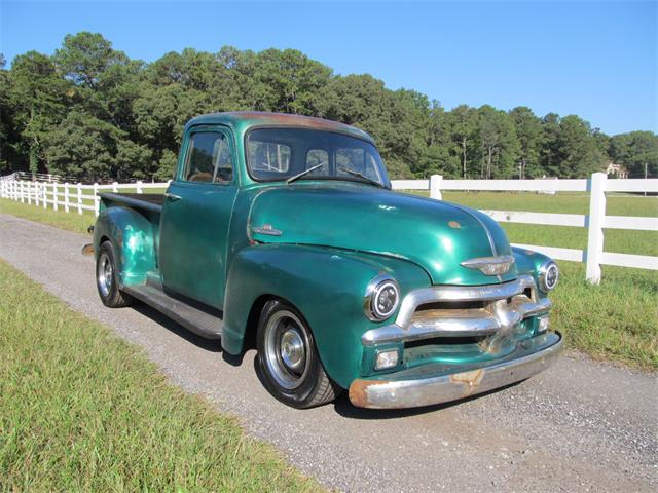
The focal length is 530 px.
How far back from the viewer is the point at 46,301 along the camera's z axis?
5699 mm

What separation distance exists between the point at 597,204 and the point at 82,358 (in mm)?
5667

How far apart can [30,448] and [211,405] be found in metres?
1.08

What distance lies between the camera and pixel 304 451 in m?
2.83

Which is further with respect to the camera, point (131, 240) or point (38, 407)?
point (131, 240)

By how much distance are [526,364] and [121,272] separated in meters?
3.98

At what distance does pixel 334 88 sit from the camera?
65125 mm

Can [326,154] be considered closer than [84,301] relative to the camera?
Yes

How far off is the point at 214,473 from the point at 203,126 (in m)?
3.14

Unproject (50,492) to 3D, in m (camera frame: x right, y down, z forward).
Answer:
(-1.17, 1.04, 2.22)

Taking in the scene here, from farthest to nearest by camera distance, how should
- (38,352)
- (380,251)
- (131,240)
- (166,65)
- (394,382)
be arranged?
(166,65) > (131,240) > (38,352) > (380,251) > (394,382)

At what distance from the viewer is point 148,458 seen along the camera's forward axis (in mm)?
2475

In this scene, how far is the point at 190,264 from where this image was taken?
4.45 meters

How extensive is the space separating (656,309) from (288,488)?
4.19 m

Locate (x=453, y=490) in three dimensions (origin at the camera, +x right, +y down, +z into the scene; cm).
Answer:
(59, 116, 250)

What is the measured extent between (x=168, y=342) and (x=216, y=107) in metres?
56.7

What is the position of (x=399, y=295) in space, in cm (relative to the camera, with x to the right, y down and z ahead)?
(38, 26, 284)

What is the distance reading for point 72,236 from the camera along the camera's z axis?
1260cm

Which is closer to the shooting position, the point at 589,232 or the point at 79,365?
the point at 79,365

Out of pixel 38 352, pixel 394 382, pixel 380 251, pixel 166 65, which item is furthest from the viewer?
pixel 166 65

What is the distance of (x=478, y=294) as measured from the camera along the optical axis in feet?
9.92

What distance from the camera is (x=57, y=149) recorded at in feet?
182

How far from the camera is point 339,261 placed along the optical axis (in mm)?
3020
